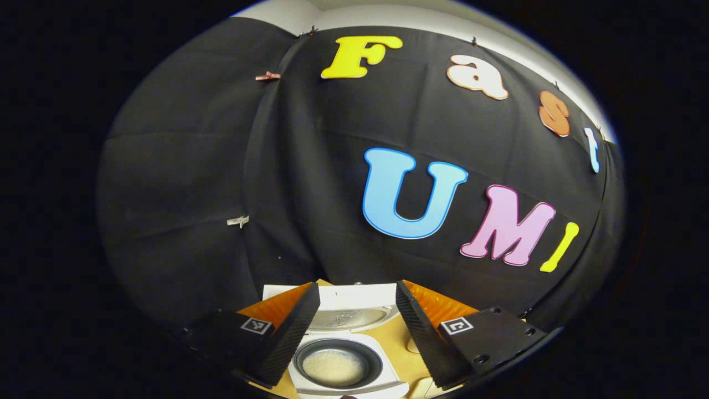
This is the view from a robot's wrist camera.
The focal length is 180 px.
The estimated depth of the surface at (501,172) from the camera is 42.4 cm.
Looking at the surface at (256,323) and the surface at (271,227), the one further back is the surface at (271,227).
Relative to the camera, the surface at (451,229) sits at a depth of 52.1 cm.
The surface at (471,248) has a depth from the camera of 50.0 cm.
Depth-wise, of the surface at (280,255) and the surface at (396,255), the nearer is the surface at (396,255).
From the surface at (451,229) to the surface at (471,248) it is 11.4 cm.
